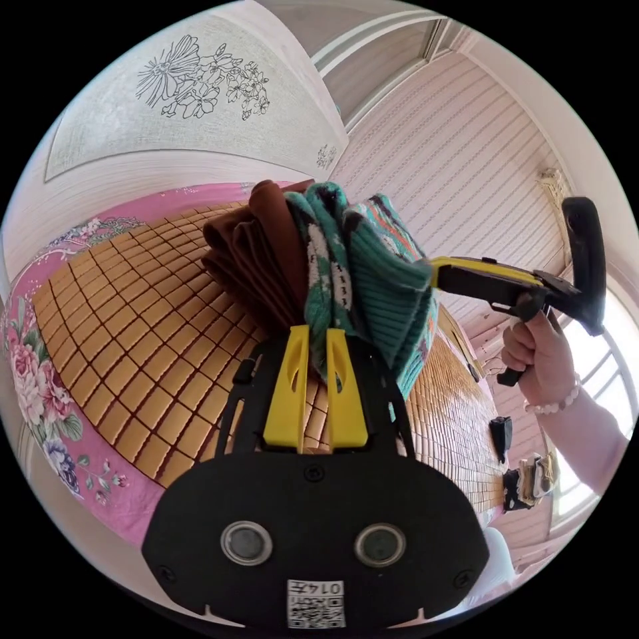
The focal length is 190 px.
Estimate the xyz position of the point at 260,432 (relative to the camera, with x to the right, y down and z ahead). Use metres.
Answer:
(-0.023, 0.040, 0.062)

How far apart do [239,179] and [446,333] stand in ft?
4.576

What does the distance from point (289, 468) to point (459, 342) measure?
5.521 ft

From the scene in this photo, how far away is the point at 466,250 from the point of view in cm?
146.2

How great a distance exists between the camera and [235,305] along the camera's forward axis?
0.820 feet

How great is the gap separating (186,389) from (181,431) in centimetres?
4.4

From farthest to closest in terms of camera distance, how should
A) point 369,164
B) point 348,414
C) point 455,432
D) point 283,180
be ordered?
point 369,164
point 283,180
point 455,432
point 348,414

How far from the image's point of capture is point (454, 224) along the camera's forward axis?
1359 millimetres

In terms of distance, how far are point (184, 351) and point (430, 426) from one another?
0.497 metres

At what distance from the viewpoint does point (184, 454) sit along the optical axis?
11.9 cm

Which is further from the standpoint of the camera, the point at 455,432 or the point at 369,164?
the point at 369,164

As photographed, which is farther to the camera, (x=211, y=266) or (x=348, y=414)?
(x=211, y=266)

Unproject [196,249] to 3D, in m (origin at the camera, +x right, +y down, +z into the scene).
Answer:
(-0.208, -0.128, 0.257)

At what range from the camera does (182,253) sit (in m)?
0.234

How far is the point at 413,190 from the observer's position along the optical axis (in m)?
1.297

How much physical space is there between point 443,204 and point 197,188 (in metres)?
1.880

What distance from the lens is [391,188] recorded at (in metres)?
1.342

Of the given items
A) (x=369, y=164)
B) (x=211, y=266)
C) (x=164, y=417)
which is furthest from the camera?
(x=369, y=164)

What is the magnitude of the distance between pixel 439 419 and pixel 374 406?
50.5 cm

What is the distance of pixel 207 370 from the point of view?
0.591 ft

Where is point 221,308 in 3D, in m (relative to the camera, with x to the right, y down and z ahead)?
(-0.136, -0.025, 0.234)

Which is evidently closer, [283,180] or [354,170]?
[283,180]

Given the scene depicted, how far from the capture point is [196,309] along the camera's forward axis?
0.208m
